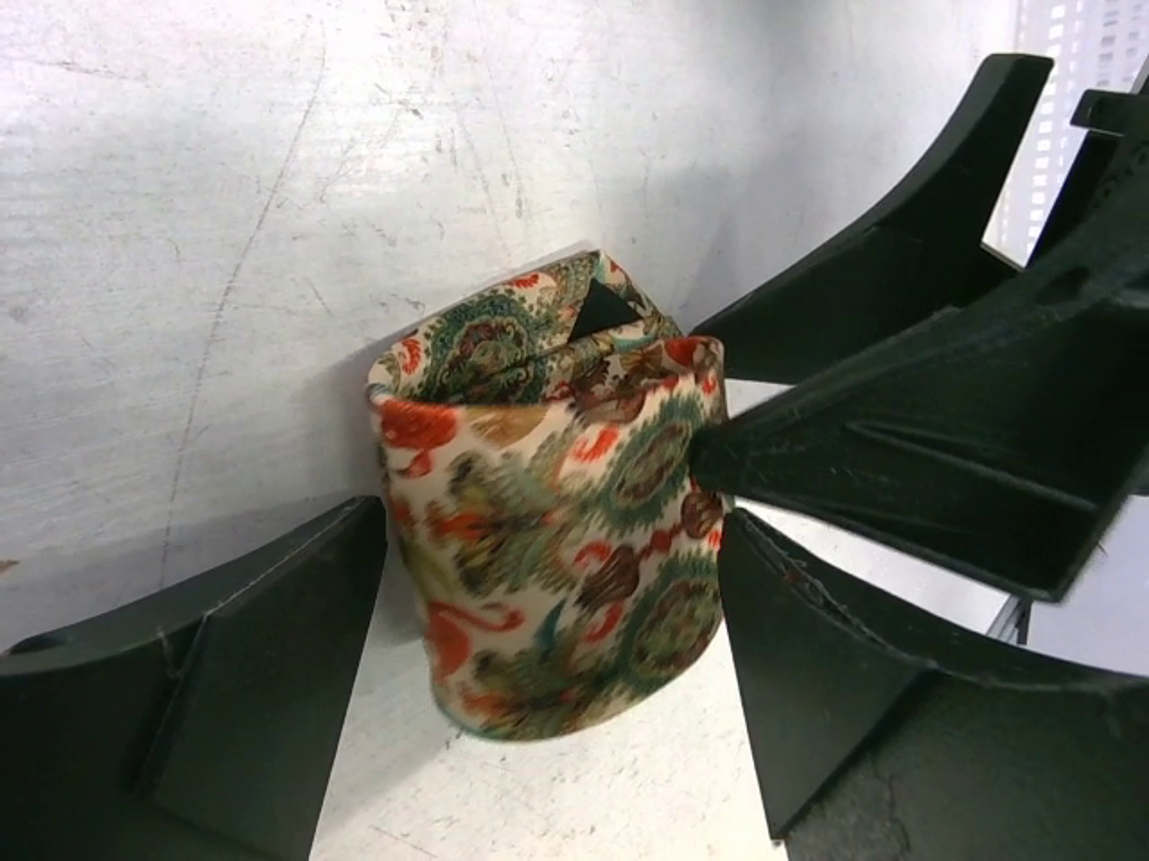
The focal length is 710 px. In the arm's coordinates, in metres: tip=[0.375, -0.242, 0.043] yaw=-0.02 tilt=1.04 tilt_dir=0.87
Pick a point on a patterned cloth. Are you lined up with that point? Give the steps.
Patterned cloth: at (561, 537)
Going straight down, the gripper lands at: (547, 519)
Offset right in the picture ≈ -0.008 m
Offset up in the picture ≈ 0.001 m
Picture right, in the arm's axes = (cos(yaw), sin(yaw)) = (cos(-0.02), sin(-0.02)) = (1.000, -0.020)
Picture up, in the arm's axes = (-sin(yaw), cos(yaw)) = (0.020, 1.000)
Move = offset right × picture right + offset up × picture up = -0.008 × (1.000, -0.020) + 0.001 × (0.020, 1.000) = (-0.008, 0.001) m
Goal = tip + move = (0.375, -0.242) + (-0.008, 0.001) = (0.367, -0.241) m
Distance to move = √((-0.008)² + 0.001²) = 0.008 m
Lined up (within 0.02 m)? 0.008 < 0.02, so yes
